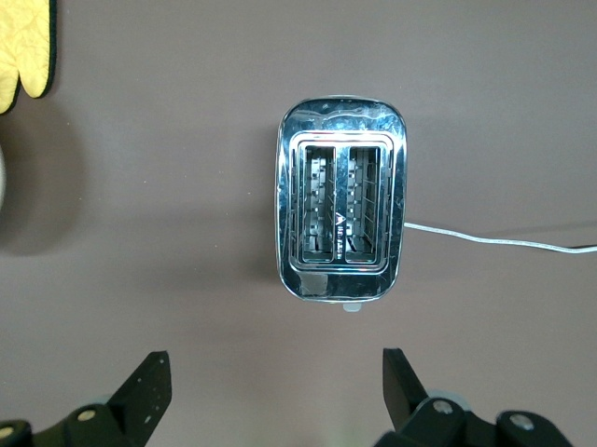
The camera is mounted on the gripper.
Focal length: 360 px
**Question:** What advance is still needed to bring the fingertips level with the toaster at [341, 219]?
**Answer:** 27.4 centimeters

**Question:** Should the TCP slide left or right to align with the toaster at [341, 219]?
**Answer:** Right

